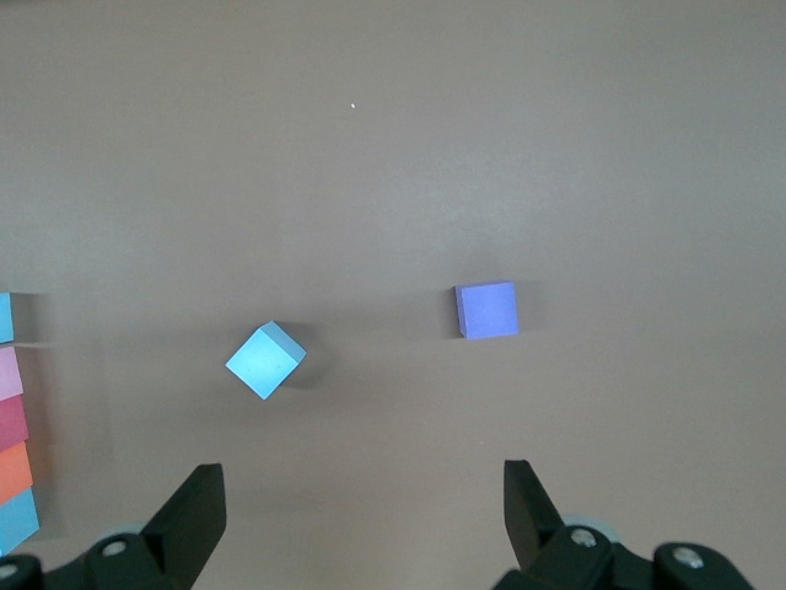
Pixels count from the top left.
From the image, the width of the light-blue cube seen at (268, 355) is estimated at 7.1 centimeters.
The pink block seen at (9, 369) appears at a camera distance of 58.9 centimeters.
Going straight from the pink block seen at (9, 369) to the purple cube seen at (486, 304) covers 59.4 centimeters.
